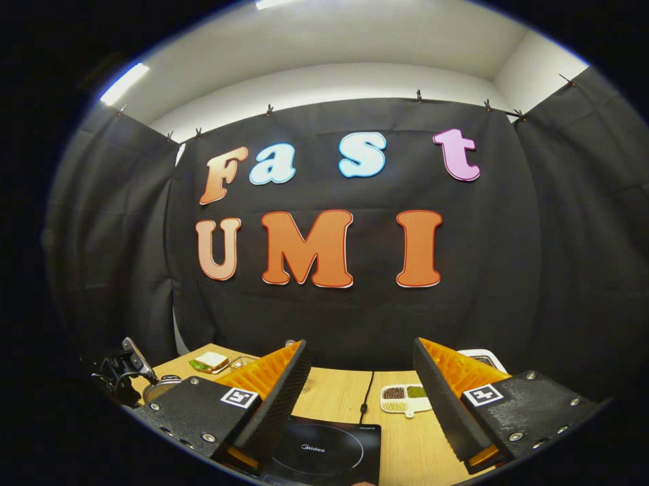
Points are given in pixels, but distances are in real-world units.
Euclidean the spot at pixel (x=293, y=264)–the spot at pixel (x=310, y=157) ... 0.48 m
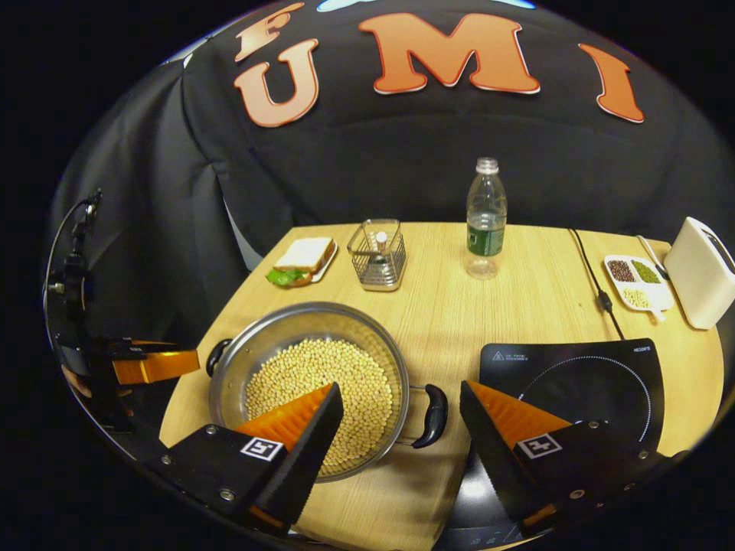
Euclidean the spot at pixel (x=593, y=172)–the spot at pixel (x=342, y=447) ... 0.73 m
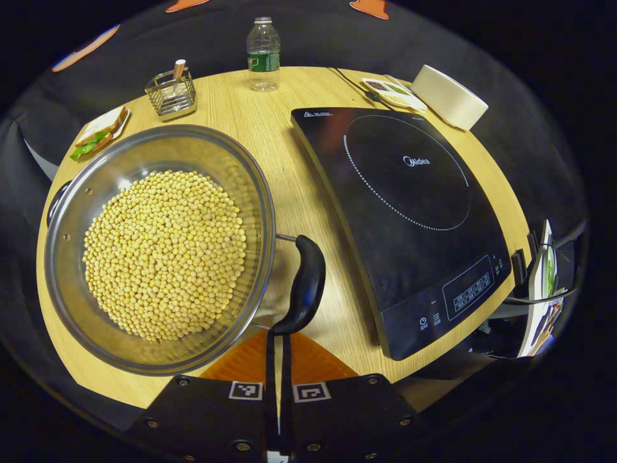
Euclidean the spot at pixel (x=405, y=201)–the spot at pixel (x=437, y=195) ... 0.06 m
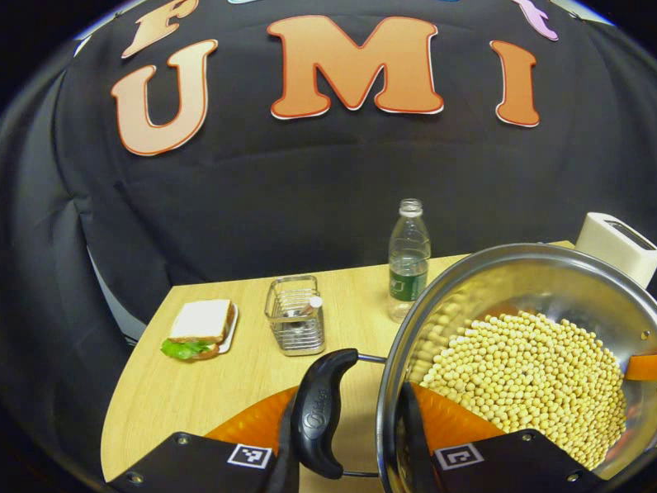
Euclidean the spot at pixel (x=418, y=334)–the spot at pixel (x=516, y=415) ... 0.12 m
